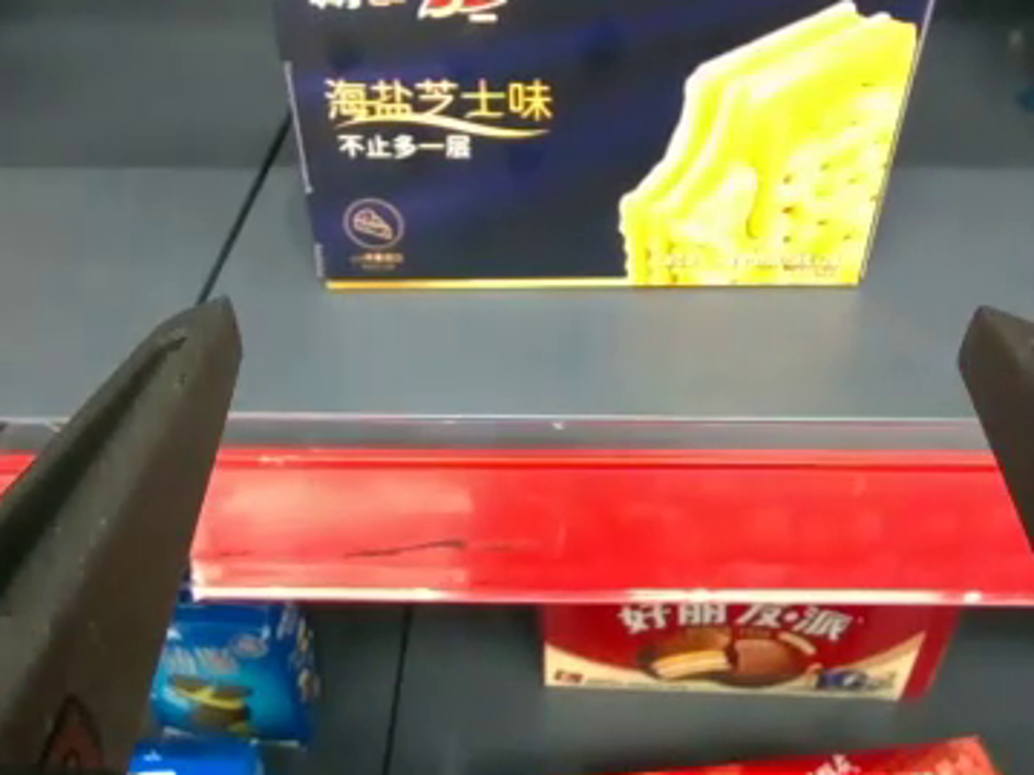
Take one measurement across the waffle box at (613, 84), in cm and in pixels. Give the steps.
Physical size ≈ 20.4 cm
Opposite edges: (289, 84), (908, 84)
Size in pixels = 908 - 289 = 619 px
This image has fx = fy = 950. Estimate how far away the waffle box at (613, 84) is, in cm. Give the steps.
Distance = focal length × physical size / size in pixels = 950 × 20.4 / 619 = 31.3 cm
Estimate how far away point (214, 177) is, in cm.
40.9
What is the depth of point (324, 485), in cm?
29.4
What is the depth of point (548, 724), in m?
0.734
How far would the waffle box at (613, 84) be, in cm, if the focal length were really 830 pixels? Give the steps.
Distance = focal length × physical size / size in pixels = 830 × 20.4 / 619 = 27.4 cm
